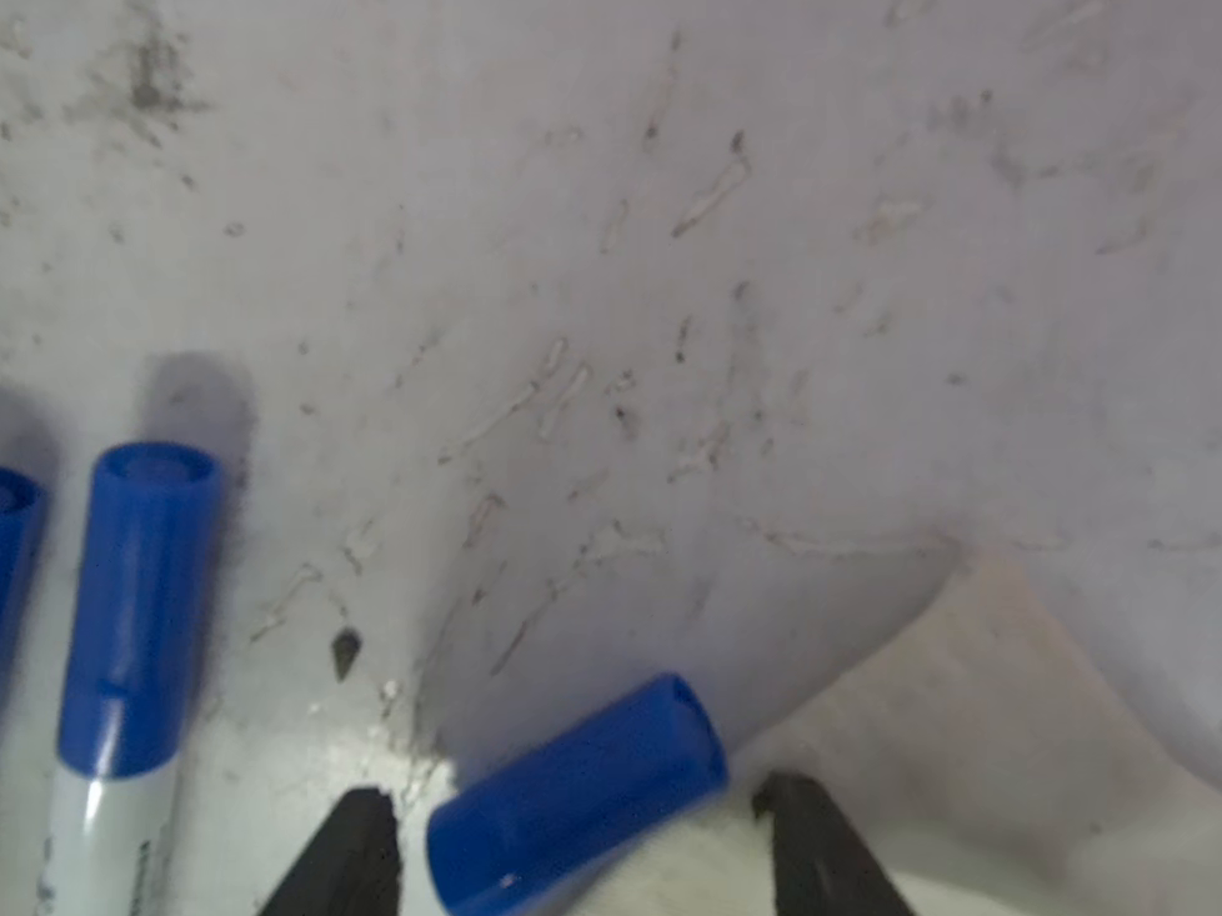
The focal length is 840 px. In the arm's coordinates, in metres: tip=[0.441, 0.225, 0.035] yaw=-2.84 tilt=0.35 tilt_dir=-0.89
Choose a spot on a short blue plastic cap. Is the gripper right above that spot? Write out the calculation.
Short blue plastic cap: pixel (632, 766)
Going straight down, the gripper lands at: (564, 819)
Offset right in the picture ≈ 0.007 m
Offset up in the picture ≈ 0.005 m
Picture right, in the arm's axes = (cos(yaw), sin(yaw)) = (cos(-2.84), sin(-2.84)) = (-0.955, -0.297)
Picture up, in the arm's axes = (-sin(yaw), cos(yaw)) = (0.297, -0.955)
Move = offset right * picture right + offset up * picture up = 0.007 * (-0.955, -0.297) + 0.005 * (0.297, -0.955) = (-0.005, -0.007) m
New position = tip + move = (0.441, 0.225) + (-0.005, -0.007) = (0.436, 0.218) m
Length of the move = sqrt((-0.005)^2 + (-0.007)^2) = 0.009 m
Lined up (within 0.02 m)? 0.009 < 0.02, so yes
